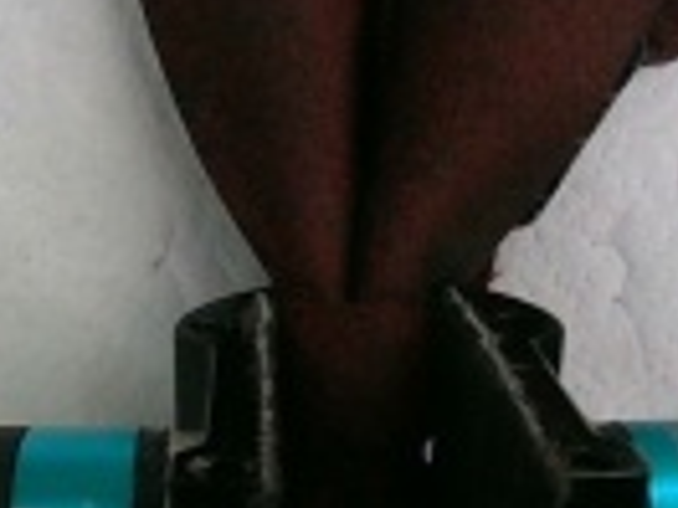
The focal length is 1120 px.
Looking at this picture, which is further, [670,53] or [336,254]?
[670,53]

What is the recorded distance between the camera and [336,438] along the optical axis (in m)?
0.086

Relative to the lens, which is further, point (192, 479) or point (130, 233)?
point (130, 233)

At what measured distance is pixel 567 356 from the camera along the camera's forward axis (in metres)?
0.120

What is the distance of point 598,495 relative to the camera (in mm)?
68

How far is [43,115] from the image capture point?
11.0 centimetres

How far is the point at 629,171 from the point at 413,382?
0.047m

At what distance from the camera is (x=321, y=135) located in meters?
0.086

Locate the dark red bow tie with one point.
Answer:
(413,12)

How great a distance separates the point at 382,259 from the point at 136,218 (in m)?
0.035

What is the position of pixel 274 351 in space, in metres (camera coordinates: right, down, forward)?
(-0.005, 0.007, 0.083)

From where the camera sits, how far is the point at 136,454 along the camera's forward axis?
0.081 m

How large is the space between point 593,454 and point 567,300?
0.052m

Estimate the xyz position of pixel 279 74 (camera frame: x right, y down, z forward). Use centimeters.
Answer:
(-0.5, -1.4, 8.8)

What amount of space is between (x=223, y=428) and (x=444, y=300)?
0.021 metres

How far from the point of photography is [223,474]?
71 millimetres

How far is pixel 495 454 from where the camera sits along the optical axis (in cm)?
7.8
